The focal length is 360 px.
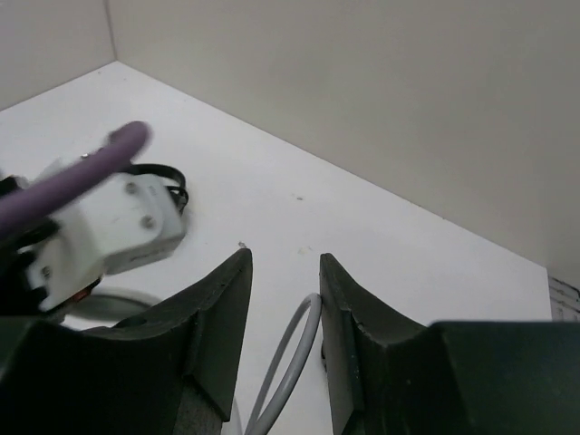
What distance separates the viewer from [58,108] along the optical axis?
2.324ft

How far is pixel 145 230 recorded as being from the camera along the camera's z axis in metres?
0.165

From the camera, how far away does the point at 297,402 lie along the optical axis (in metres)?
0.458

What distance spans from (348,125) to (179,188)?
1.155ft

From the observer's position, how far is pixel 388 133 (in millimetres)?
691

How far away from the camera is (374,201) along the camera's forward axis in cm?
75.0

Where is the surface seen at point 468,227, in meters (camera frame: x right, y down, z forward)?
(0.363, 0.026, 0.755)

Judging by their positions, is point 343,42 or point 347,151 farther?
point 347,151

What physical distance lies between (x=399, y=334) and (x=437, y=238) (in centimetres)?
70.4

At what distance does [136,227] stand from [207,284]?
0.077 metres

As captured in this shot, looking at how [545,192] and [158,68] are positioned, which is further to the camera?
[158,68]

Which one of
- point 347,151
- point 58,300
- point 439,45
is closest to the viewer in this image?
point 58,300

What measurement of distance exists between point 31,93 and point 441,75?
786mm

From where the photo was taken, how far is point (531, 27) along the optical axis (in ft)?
1.613

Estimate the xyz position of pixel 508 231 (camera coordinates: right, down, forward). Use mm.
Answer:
(430, 34, 719)

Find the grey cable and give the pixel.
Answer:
(292, 353)

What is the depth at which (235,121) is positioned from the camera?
815 mm

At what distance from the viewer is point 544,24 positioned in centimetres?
48.4
